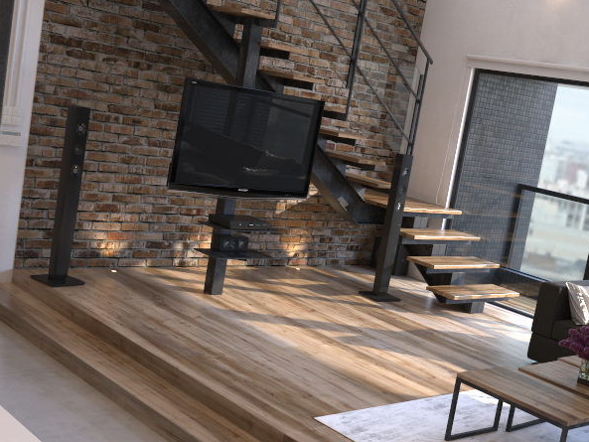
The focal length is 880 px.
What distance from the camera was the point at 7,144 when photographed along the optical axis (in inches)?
241

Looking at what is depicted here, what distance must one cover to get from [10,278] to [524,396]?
12.7 ft

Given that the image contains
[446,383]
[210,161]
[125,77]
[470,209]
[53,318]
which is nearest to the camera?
[446,383]

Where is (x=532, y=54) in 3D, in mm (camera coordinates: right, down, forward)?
(2040, -1432, 7412)

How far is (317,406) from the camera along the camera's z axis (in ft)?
14.8

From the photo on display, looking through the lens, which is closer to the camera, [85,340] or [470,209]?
[85,340]

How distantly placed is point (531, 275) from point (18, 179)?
13.7ft

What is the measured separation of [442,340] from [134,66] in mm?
3002

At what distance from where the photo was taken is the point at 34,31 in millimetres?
6100

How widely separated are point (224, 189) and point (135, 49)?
1296 millimetres

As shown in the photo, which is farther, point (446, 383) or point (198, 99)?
point (198, 99)

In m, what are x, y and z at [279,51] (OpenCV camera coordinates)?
(-0.10, -1.23, 6.45)

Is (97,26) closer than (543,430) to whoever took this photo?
No

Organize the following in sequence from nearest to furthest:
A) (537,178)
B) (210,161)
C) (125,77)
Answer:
(210,161) < (125,77) < (537,178)

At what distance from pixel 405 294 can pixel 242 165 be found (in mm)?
2132

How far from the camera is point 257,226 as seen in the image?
6245mm

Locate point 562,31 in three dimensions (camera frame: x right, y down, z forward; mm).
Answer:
(2233, -1584, 7191)

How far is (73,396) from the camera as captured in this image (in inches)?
185

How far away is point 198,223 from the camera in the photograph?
23.8ft

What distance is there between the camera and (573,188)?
7.14 meters

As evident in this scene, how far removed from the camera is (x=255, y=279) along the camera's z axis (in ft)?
23.7

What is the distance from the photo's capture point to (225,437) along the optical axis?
165 inches

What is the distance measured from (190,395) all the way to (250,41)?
2.68 metres
